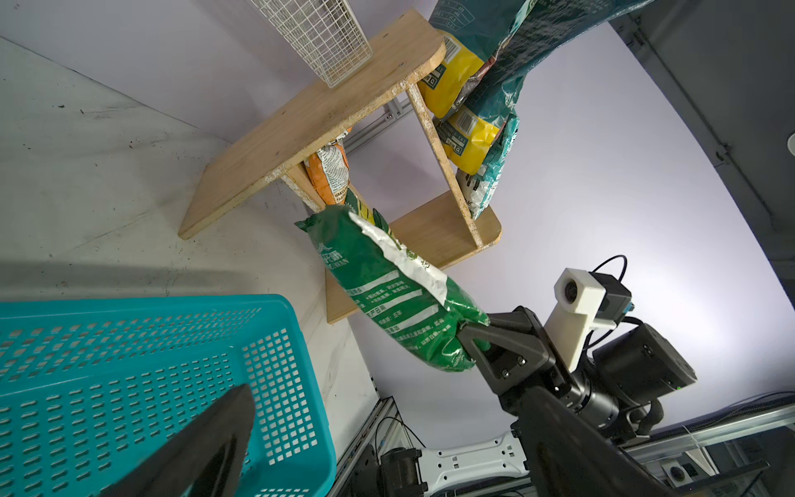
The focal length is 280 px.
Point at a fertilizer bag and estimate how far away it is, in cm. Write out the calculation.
Pixel: (386, 292)
Endpoints: (313, 215), (457, 339)
Size in the image = √((457 - 313)² + (339 - 215)²) = 190 px
Physical size ≈ 17.0 cm
Distance from the camera = focal length · physical size / size in the image = 280 · 17.0 / 190 = 25.1 cm
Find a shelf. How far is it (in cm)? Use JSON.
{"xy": [323, 116], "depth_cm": 40.8}
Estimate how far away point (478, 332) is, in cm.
26.7
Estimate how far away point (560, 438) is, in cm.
8.0
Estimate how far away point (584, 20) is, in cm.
36.6
